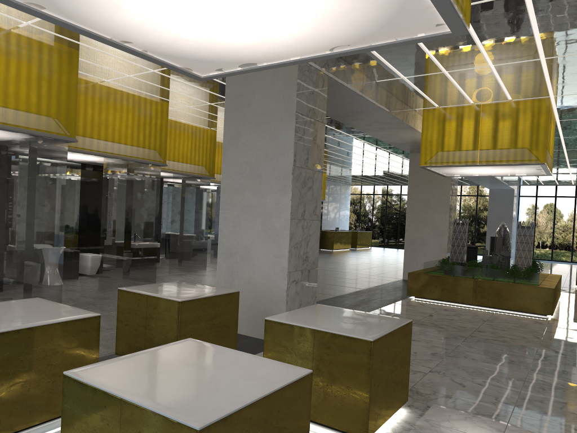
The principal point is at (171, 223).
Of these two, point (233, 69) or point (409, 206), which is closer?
point (233, 69)

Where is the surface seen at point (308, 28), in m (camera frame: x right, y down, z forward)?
(1.28, -1.81, 4.47)

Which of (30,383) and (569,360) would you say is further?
(569,360)

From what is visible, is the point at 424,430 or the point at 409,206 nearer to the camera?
the point at 424,430

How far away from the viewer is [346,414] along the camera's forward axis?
5.20 meters

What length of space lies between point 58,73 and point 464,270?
508 inches

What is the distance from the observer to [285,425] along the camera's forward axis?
11.8 feet

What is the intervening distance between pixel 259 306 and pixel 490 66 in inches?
296

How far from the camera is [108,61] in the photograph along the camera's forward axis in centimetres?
1144

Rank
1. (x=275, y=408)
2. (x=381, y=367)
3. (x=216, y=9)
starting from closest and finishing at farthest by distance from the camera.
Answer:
(x=275, y=408) → (x=216, y=9) → (x=381, y=367)

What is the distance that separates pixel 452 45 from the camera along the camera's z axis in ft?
30.8

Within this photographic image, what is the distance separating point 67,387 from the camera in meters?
3.56

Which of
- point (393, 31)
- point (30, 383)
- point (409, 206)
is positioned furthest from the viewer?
point (409, 206)

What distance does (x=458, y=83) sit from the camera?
11.8 meters

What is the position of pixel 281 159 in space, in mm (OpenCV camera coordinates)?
(2091, -1226, 9137)

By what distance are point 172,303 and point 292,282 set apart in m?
3.29

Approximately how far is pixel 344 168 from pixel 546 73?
22076mm

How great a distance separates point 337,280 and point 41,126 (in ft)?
44.6

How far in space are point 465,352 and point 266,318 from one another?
5.61 meters

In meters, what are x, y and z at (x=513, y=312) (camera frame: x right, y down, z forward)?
(9.71, 2.53, 13.69)

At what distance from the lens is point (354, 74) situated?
36.2ft

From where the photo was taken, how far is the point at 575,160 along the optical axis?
2389 centimetres

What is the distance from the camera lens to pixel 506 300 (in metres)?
13.6
